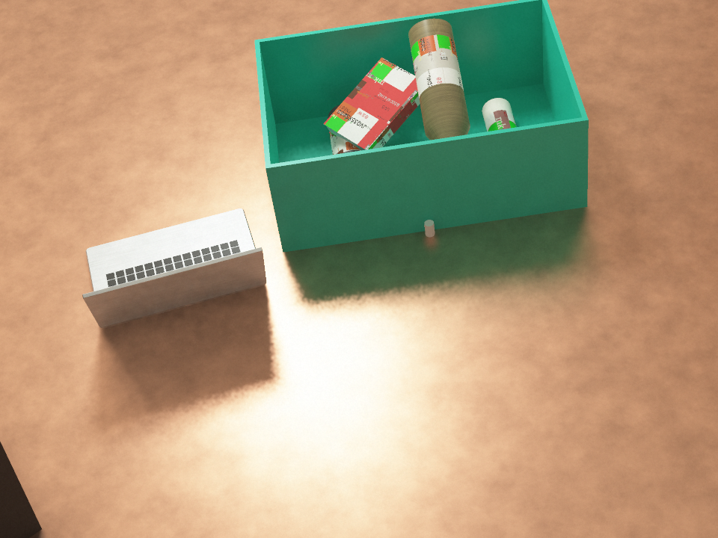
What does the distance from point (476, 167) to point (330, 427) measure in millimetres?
575

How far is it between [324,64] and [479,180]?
47.0cm

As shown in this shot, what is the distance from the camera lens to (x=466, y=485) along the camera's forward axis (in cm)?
231.8

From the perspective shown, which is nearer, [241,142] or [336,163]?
[336,163]

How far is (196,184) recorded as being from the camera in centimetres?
291.1

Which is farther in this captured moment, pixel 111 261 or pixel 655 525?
pixel 111 261

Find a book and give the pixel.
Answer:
(375, 107)

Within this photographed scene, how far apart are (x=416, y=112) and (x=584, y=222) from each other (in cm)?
48.5

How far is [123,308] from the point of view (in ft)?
8.46

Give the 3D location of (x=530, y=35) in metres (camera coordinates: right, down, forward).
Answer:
(0.356, -0.485, 2.921)

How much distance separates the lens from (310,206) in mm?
2667

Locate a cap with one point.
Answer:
[429,228]

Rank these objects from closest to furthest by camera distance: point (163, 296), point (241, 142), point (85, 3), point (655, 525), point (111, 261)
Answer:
point (655, 525) → point (163, 296) → point (111, 261) → point (241, 142) → point (85, 3)

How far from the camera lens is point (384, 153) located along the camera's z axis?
2593 mm

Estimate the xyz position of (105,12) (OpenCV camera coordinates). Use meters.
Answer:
(-0.608, -0.617, 3.383)

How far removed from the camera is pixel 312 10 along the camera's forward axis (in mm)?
3297

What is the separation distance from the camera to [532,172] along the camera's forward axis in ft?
8.74

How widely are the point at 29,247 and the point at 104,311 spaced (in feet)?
1.18

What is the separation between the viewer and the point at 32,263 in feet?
9.19
